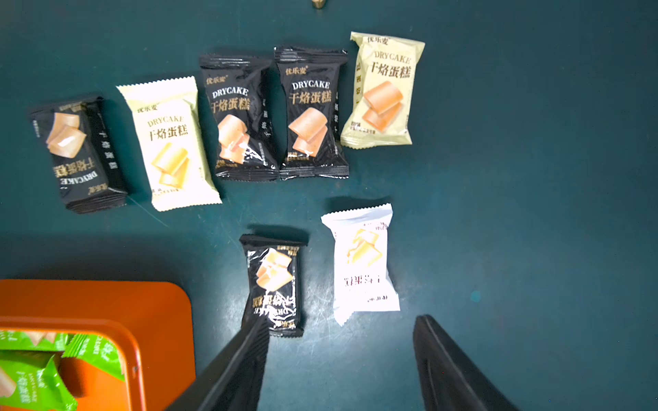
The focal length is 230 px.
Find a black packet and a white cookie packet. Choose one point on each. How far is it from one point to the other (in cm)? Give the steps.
Black packet: at (309, 69), depth: about 17.0 cm
White cookie packet: at (364, 291), depth: about 19.2 cm
Offset across the image: about 16.7 cm
Depth offset = 19.2 - 17.0 = 2.2 cm
Distance = sqrt(offset across the image^2 + depth offset^2) = sqrt(16.7^2 + 2.2^2) = 16.8 cm
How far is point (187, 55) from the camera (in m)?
0.188
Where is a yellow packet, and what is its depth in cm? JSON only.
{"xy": [161, 101], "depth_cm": 17.8}
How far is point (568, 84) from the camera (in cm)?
18.8
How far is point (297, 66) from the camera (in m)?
0.170
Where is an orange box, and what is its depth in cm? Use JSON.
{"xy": [140, 314], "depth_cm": 16.5}
